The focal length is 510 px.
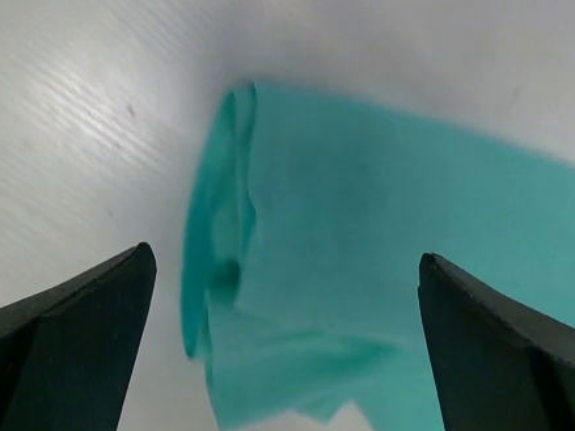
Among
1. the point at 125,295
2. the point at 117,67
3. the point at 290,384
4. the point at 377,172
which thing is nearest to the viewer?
the point at 125,295

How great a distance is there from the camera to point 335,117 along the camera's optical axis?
262 millimetres

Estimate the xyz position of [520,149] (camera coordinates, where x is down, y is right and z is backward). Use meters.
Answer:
(-0.036, 0.130, -0.280)

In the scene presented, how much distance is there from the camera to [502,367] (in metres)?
0.09

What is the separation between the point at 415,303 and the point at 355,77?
0.470 ft

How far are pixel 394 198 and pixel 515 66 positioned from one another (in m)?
0.09

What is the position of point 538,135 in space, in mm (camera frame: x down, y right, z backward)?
(-44, 140, -278)

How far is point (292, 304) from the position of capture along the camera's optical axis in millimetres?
303

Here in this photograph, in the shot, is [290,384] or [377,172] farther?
[290,384]

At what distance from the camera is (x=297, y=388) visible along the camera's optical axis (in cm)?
30.4

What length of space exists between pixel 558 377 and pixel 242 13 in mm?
215

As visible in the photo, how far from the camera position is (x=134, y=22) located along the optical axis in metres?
0.24

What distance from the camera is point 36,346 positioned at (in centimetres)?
8.8

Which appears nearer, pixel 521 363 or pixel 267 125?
pixel 521 363

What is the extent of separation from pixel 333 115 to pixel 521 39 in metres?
0.10

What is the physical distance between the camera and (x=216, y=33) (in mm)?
241

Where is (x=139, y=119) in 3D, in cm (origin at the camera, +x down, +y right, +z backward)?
(-4.7, -7.3, -25.3)

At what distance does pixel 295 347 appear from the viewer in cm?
30.5

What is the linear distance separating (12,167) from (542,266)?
0.999 feet

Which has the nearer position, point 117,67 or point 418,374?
point 117,67

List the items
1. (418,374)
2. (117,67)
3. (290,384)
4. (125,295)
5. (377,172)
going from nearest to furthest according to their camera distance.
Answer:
1. (125,295)
2. (117,67)
3. (377,172)
4. (290,384)
5. (418,374)

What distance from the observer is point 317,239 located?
0.946 ft

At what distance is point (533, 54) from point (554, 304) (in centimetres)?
16.1
